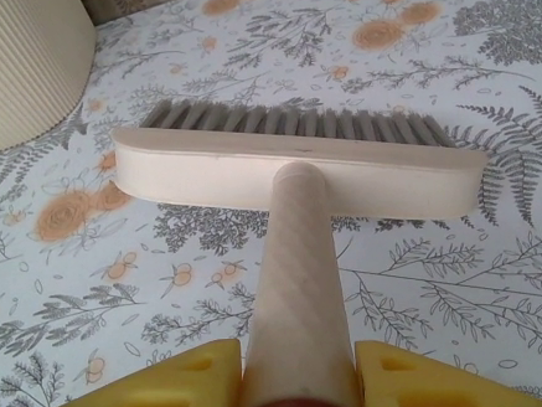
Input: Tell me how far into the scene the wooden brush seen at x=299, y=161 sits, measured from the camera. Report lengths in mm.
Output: Depth: 183 millimetres.
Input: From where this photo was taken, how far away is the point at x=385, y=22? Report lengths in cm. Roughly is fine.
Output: 40 centimetres.
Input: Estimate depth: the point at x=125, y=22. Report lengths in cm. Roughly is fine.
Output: Estimated at 52 centimetres.
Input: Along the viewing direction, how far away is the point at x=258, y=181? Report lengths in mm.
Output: Estimated at 187 millimetres.
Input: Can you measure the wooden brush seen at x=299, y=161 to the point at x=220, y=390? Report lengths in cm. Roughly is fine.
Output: Straight line: 12 centimetres.
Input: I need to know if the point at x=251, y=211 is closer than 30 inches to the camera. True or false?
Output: True
